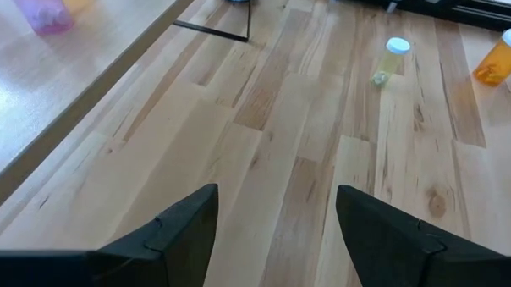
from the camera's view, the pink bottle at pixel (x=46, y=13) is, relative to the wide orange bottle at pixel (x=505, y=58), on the left.
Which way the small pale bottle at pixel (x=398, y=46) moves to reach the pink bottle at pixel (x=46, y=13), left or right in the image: left.
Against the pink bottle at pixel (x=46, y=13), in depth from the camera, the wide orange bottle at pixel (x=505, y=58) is farther.
